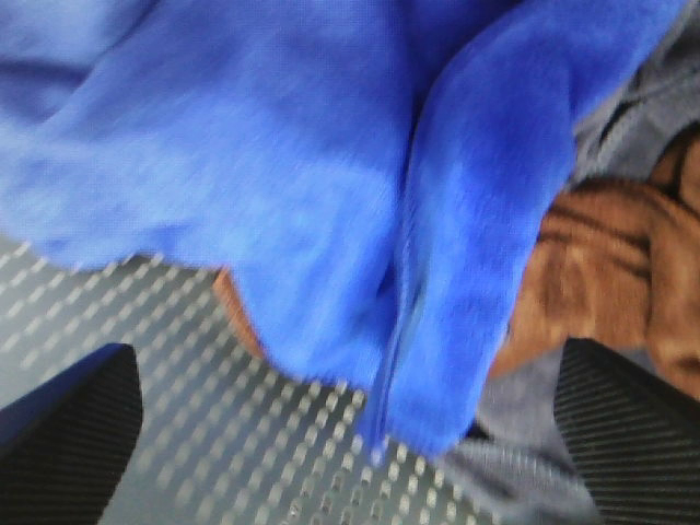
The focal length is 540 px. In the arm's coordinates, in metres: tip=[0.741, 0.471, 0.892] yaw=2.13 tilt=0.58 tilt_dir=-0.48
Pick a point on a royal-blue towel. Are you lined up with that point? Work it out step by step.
Royal-blue towel: pixel (328, 187)
Where the gripper would land: (473, 199)
Error right in the image ≈ -0.042 m
Error up in the image ≈ 0.004 m
Image right, in the arm's axes = (cos(yaw), sin(yaw)) = (cos(2.13), sin(2.13)) = (-0.531, 0.848)
Image up, in the arm's axes = (-sin(yaw), cos(yaw)) = (-0.848, -0.531)
Move = error right * image right + error up * image up = -0.042 * (-0.531, 0.848) + 0.004 * (-0.848, -0.531) = (0.019, -0.038) m
Goal = tip + move = (0.741, 0.471) + (0.019, -0.038) = (0.760, 0.433) m
Distance to move = sqrt(0.019^2 + (-0.038)^2) = 0.042 m
Lined up (within 0.02 m)? 0.042 >= 0.02, so no
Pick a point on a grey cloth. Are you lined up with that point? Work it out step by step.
Grey cloth: pixel (514, 470)
Where the gripper would land: (473, 199)
Error right in the image ≈ 0.041 m
Error up in the image ≈ -0.114 m
Image right, in the arm's axes = (cos(yaw), sin(yaw)) = (cos(2.13), sin(2.13)) = (-0.531, 0.848)
Image up, in the arm's axes = (-sin(yaw), cos(yaw)) = (-0.848, -0.531)
Move = error right * image right + error up * image up = 0.041 * (-0.531, 0.848) + (-0.114) * (-0.848, -0.531) = (0.075, 0.095) m
Goal = tip + move = (0.741, 0.471) + (0.075, 0.095) = (0.816, 0.566) m
Distance to move = sqrt(0.075^2 + 0.095^2) = 0.121 m
Lined up (within 0.02 m)? 0.121 >= 0.02, so no
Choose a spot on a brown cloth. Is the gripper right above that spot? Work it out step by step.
Brown cloth: pixel (613, 263)
Where the gripper would land: (473, 199)
Error right in the image ≈ 0.049 m
Error up in the image ≈ -0.022 m
Image right, in the arm's axes = (cos(yaw), sin(yaw)) = (cos(2.13), sin(2.13)) = (-0.531, 0.848)
Image up, in the arm's axes = (-sin(yaw), cos(yaw)) = (-0.848, -0.531)
Move = error right * image right + error up * image up = 0.049 * (-0.531, 0.848) + (-0.022) * (-0.848, -0.531) = (-0.007, 0.053) m
Goal = tip + move = (0.741, 0.471) + (-0.007, 0.053) = (0.734, 0.524) m
Distance to move = sqrt((-0.007)^2 + 0.053^2) = 0.053 m
Lined up (within 0.02 m)? 0.053 >= 0.02, so no
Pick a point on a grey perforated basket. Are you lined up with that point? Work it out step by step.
Grey perforated basket: pixel (198, 373)
Where the gripper would land: (473, 199)
Error right in the image ≈ -0.098 m
Error up in the image ≈ -0.102 m
Image right, in the arm's axes = (cos(yaw), sin(yaw)) = (cos(2.13), sin(2.13)) = (-0.531, 0.848)
Image up, in the arm's axes = (-sin(yaw), cos(yaw)) = (-0.848, -0.531)
Move = error right * image right + error up * image up = -0.098 * (-0.531, 0.848) + (-0.102) * (-0.848, -0.531) = (0.139, -0.029) m
Goal = tip + move = (0.741, 0.471) + (0.139, -0.029) = (0.880, 0.442) m
Distance to move = sqrt(0.139^2 + (-0.029)^2) = 0.142 m
Lined up (within 0.02 m)? 0.142 >= 0.02, so no
